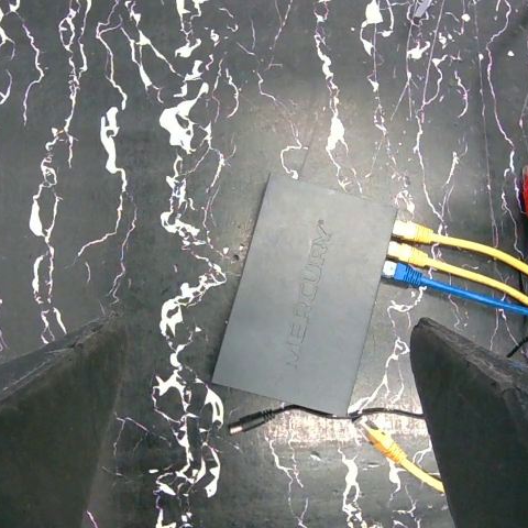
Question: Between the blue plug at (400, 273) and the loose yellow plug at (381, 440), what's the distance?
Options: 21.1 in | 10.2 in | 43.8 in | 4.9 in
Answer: 4.9 in

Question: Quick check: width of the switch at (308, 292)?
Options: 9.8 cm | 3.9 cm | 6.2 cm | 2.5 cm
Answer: 9.8 cm

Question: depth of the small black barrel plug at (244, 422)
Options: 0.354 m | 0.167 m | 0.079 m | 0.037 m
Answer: 0.354 m

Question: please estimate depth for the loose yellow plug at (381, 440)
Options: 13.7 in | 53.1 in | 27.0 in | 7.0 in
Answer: 13.7 in

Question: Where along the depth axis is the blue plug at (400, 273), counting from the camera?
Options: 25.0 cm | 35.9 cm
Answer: 35.9 cm

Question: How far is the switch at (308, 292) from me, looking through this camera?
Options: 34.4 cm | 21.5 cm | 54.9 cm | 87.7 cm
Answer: 34.4 cm

